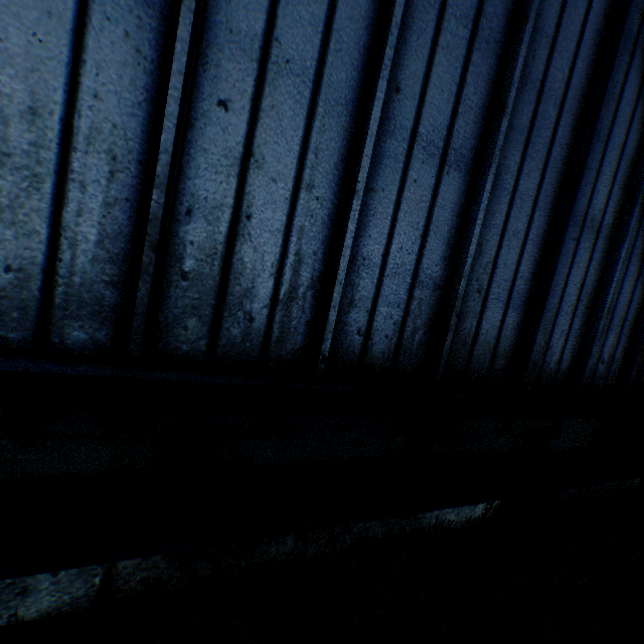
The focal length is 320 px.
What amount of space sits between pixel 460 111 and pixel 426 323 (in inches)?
82.2

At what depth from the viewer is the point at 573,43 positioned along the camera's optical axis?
3572 mm

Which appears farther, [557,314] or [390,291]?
[557,314]

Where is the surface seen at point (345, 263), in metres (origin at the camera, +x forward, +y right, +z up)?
(2.76, 0.20, 0.50)

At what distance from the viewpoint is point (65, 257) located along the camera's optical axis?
2049 mm

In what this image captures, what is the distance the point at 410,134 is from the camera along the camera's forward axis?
292 cm

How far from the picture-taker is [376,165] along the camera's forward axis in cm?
284

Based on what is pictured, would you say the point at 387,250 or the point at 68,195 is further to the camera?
the point at 387,250

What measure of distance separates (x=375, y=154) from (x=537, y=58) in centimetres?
230

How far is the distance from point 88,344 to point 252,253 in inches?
51.0

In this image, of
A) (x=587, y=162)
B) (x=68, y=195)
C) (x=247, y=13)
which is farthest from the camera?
(x=587, y=162)

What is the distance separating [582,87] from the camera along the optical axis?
3.76 m

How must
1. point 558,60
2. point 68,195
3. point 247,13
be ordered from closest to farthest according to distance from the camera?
point 68,195 → point 247,13 → point 558,60

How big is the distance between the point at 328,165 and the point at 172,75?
1.21 m

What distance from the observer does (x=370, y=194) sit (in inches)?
113

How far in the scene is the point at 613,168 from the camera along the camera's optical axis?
430 cm

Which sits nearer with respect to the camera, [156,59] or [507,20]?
[156,59]

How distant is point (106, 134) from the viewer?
202 cm

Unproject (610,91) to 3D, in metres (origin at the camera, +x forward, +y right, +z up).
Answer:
(3.99, 3.57, 2.86)

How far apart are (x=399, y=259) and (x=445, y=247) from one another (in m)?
0.58

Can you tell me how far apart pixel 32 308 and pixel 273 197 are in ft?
5.78

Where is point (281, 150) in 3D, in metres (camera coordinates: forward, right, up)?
(2.48, -0.31, 1.32)

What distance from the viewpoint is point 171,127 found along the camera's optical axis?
206cm
